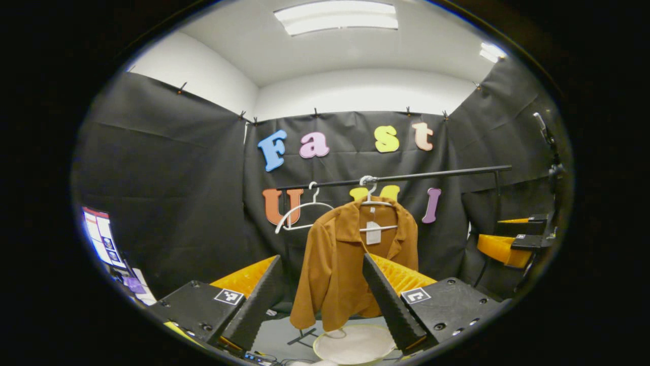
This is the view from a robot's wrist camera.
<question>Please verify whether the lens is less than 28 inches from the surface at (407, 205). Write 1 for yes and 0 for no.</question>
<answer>0</answer>
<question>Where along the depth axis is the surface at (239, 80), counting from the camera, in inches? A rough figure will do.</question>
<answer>53 inches</answer>
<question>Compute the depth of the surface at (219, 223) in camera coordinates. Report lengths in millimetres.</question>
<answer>827 millimetres</answer>
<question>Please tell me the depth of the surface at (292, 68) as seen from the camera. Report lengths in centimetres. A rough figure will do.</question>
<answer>148 centimetres</answer>
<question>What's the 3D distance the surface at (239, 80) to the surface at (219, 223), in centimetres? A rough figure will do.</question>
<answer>182 centimetres</answer>
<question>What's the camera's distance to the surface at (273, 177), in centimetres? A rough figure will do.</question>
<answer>109 centimetres</answer>
